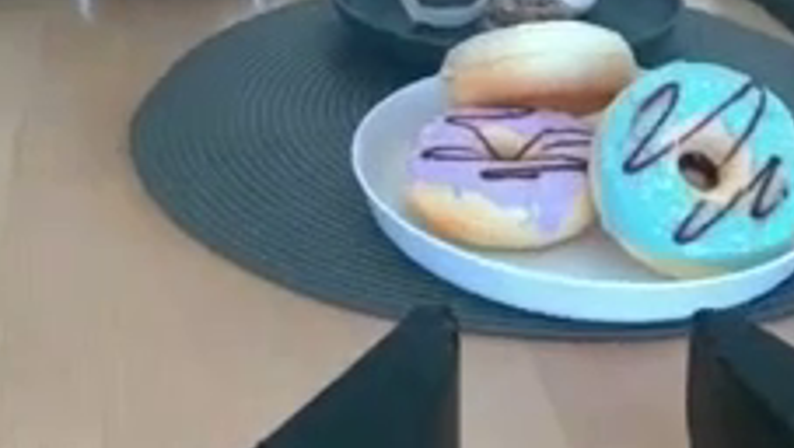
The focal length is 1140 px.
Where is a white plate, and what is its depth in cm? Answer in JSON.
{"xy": [582, 285], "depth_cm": 38.5}
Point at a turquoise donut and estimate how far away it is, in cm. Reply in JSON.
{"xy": [690, 120], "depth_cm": 41.8}
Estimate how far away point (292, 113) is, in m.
0.53
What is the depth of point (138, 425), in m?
0.34
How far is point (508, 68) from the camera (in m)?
0.47
